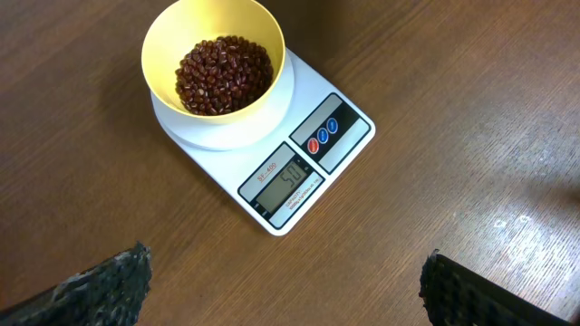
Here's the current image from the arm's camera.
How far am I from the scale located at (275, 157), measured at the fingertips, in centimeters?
19.7
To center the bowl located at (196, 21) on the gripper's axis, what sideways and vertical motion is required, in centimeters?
left by 8.8 and up by 7.2
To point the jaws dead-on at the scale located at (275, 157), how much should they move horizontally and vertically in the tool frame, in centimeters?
left by 1.5 and down by 4.9
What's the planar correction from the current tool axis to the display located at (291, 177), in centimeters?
right by 0.1 and down by 6.5
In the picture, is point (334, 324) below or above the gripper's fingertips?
below
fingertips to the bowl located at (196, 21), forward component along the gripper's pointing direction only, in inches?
9.2
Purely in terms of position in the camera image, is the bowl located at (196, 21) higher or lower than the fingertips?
higher
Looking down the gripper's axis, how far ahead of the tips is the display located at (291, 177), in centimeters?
18.1
